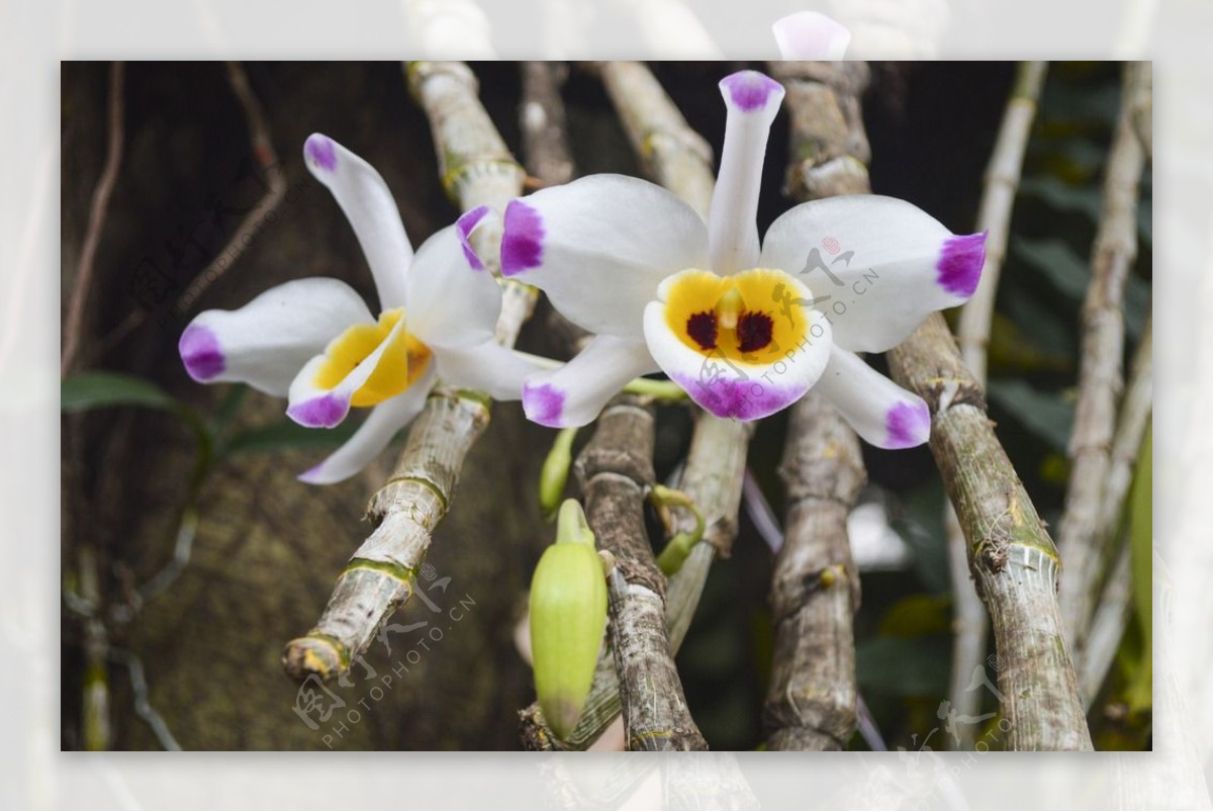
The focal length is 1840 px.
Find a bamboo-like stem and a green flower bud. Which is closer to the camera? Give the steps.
Bamboo-like stem: pixel (817, 455), depth ≈ 28.5 cm
Green flower bud: pixel (566, 620), depth ≈ 23.3 cm
Compare the depths: 23.3 < 28.5
Answer: green flower bud
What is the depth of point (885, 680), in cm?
28.8
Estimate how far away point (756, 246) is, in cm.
25.1
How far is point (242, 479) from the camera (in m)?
0.305
